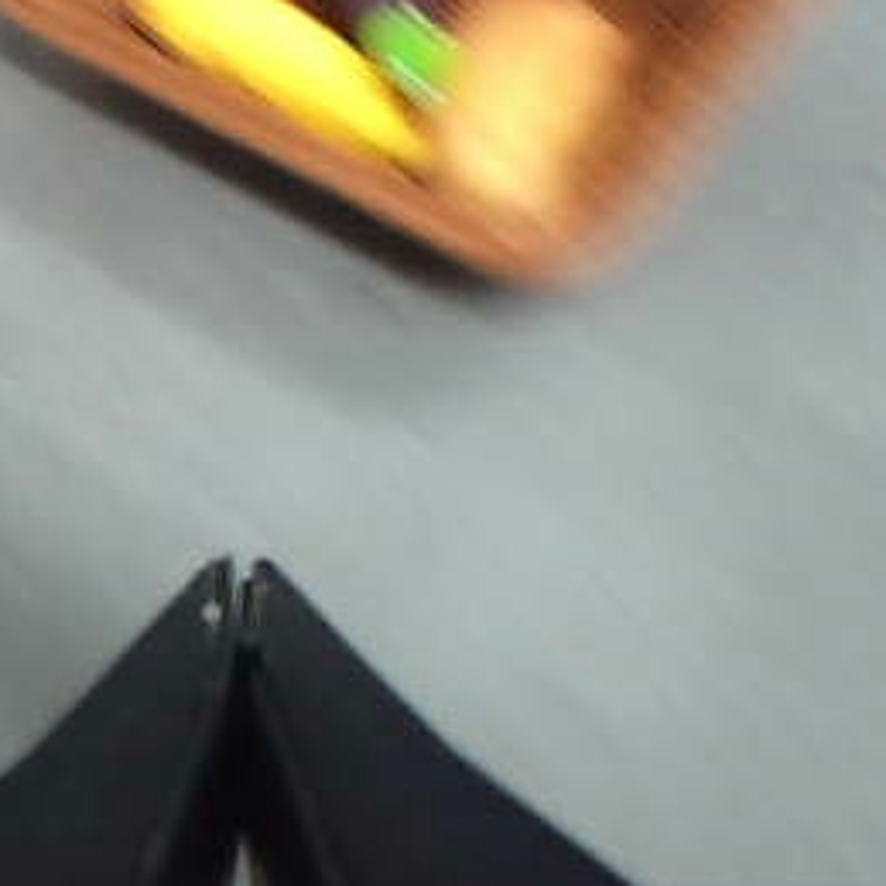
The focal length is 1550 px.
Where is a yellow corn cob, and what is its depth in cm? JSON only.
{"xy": [224, 22], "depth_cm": 59.0}
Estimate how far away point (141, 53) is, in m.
0.58
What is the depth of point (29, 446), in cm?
55.4
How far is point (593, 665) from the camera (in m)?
0.47
